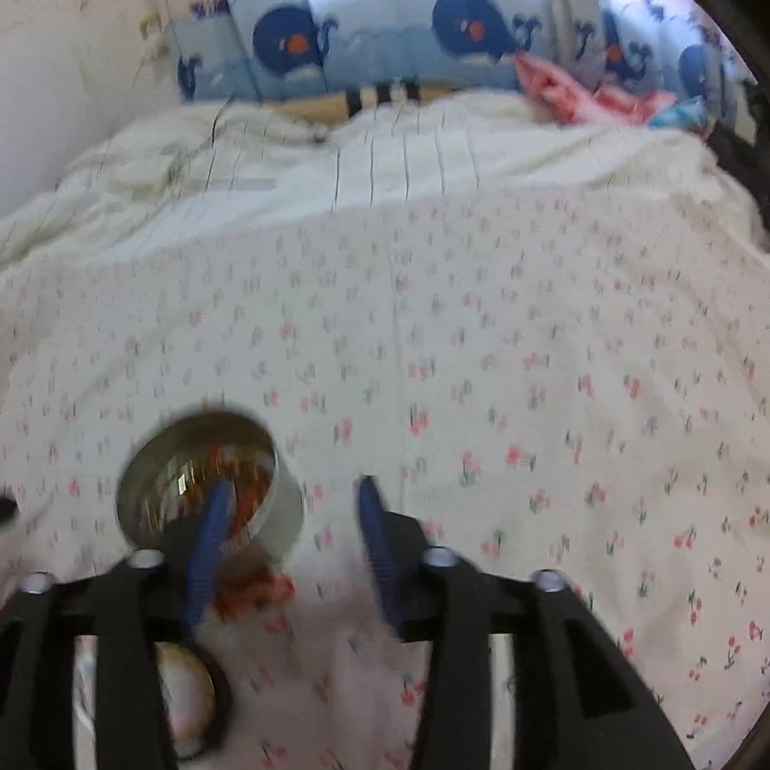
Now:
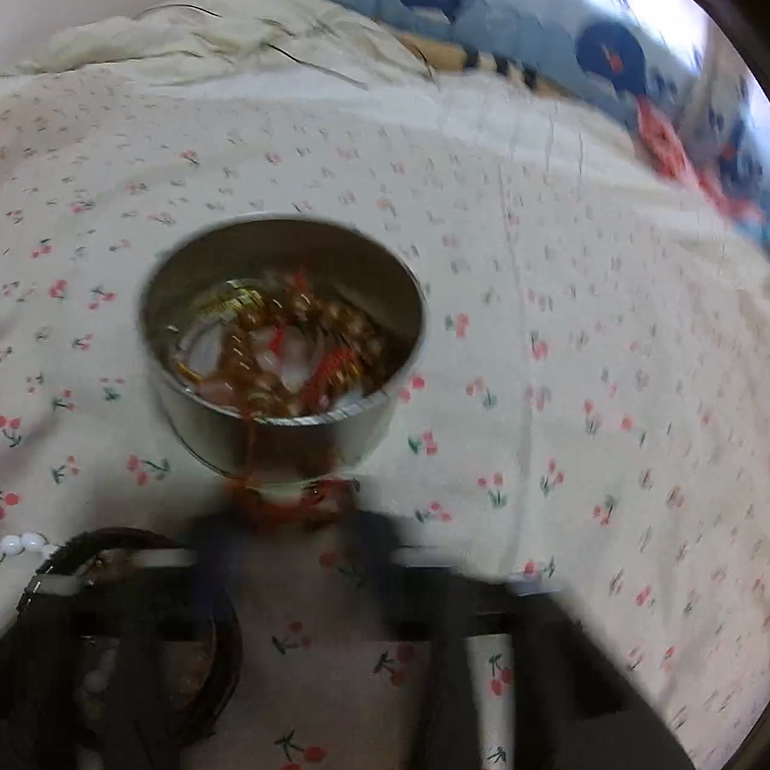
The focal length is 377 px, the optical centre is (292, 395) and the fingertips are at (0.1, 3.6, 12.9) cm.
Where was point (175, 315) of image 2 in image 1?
[146, 499]
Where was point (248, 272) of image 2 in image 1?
[184, 452]
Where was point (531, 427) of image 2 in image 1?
[406, 503]
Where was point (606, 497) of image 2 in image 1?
[494, 532]
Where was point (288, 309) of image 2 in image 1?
[213, 473]
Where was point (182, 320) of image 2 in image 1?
[153, 499]
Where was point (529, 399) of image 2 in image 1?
[405, 478]
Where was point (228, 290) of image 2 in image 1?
[178, 468]
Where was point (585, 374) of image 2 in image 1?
[468, 424]
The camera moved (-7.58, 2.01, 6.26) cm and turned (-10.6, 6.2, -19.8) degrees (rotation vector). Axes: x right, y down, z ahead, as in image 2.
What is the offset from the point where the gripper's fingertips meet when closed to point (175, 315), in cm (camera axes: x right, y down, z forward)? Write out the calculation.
In image 1: (146, 499)
Lens distortion: too large to triangulate
Depth ≈ 14.5 cm
Right of the camera ≈ -4.7 cm
Down from the camera ≈ -3.3 cm
From the fingertips = (right, down, depth) - fingertips = (-4.7, -3.3, 14.5) - (0.1, 3.6, 12.9) = (-4.8, -6.9, 1.6) cm
Between the fingers? no
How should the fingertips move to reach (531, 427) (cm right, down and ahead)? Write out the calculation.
In image 1: (406, 503)
Lens distortion: too large to triangulate
Depth ≈ 13.5 cm
Right of the camera ≈ 10.0 cm
Down from the camera ≈ 1.3 cm
From the fingertips = (right, down, depth) - fingertips = (10.0, 1.3, 13.5) - (0.1, 3.6, 12.9) = (9.9, -2.3, 0.6) cm
Between the fingers? no
